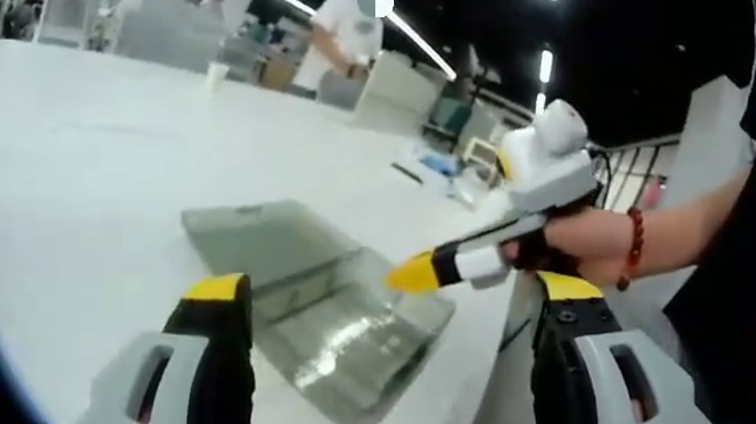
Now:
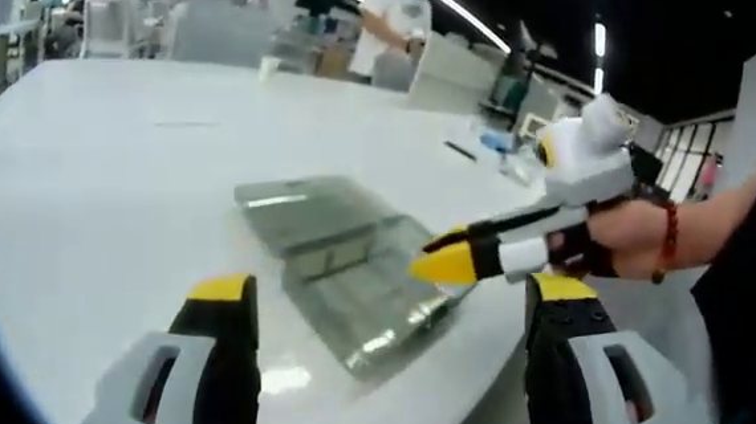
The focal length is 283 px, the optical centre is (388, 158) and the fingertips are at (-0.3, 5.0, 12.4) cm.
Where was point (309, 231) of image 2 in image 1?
[267, 266]
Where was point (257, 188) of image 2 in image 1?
[206, 214]
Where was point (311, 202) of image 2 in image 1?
[265, 232]
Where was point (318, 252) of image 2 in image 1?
[281, 290]
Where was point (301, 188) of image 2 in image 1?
[254, 216]
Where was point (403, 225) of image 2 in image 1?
[364, 258]
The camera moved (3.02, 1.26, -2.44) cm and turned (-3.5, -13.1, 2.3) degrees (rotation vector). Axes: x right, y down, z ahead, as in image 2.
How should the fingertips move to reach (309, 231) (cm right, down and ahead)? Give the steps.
Match in image 1: (267, 266)
Lens distortion: too large to triangulate
Depth by eye ≈ 26.9 cm
Right of the camera ≈ -7.9 cm
Down from the camera ≈ 7.3 cm
From the fingertips = (right, down, depth) − fingertips = (-7.9, 7.3, 26.9) − (-0.3, 5.0, 12.4) = (-7.6, 2.3, 14.5) cm
Between the fingers? no
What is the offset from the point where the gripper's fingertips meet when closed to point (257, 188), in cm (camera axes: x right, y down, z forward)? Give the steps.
Match in image 1: (206, 214)
Lens distortion: too large to triangulate
Depth by eye ≈ 30.3 cm
Right of the camera ≈ -15.2 cm
Down from the camera ≈ 3.6 cm
From the fingertips = (right, down, depth) − fingertips = (-15.2, 3.6, 30.3) − (-0.3, 5.0, 12.4) = (-14.9, -1.4, 17.9) cm
Between the fingers? no
